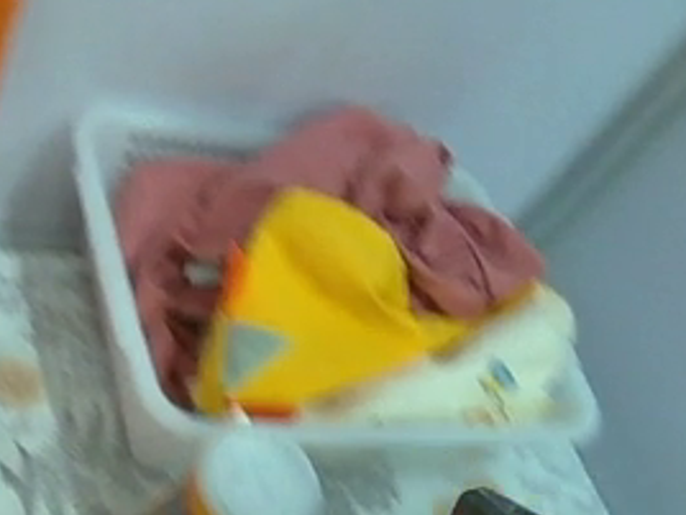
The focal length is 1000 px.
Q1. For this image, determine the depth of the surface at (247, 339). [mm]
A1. 592 mm

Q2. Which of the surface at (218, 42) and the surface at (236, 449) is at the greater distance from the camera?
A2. the surface at (218, 42)

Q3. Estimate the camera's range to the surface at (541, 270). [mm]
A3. 753 mm

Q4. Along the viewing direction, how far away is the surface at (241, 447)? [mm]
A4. 482 mm

